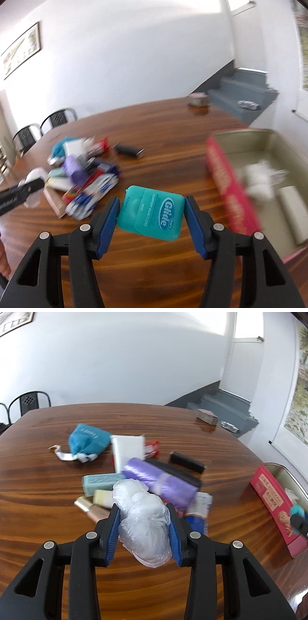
**distance from pixel x=161, y=351 to the purple roll at x=161, y=480? No need to be exact.**
75 inches

**How far back from the lens is the wooden table at x=25, y=478? No need to be exact.**
8 inches

**Which lies at the greater depth: pixel x=186, y=429 or the purple roll at x=161, y=480?**
pixel x=186, y=429

**Give me the range from the camera to pixel x=161, y=351. No need to be exact.**
55 inches

**Is it the case that pixel x=161, y=355 is closer to the camera than pixel x=146, y=580?**
no

**From the camera, how far is pixel x=133, y=545? No need to be exact.**
3 inches

**Roughly how far is pixel x=146, y=580 from the wooden table at x=25, y=478 in the actual scene? No need to be exact.**
11 inches

**Is the distance from the camera to pixel x=257, y=412 greater than the distance to pixel x=134, y=412?**
yes

